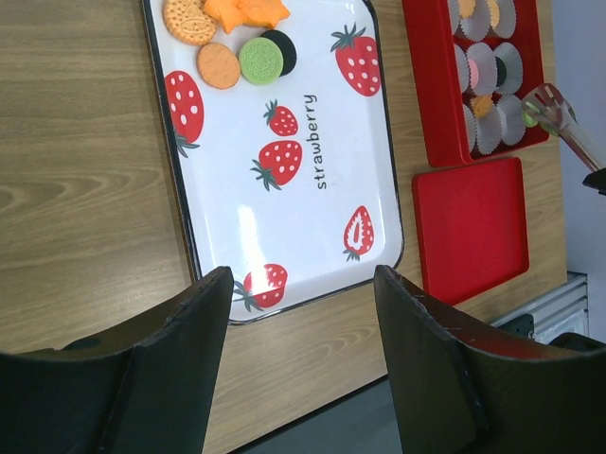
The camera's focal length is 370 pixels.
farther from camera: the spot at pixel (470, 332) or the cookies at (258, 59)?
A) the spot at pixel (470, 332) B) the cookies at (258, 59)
B
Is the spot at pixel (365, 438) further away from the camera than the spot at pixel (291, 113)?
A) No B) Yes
B
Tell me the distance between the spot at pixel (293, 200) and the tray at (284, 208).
14 millimeters.
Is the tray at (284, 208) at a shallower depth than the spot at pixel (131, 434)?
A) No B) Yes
A
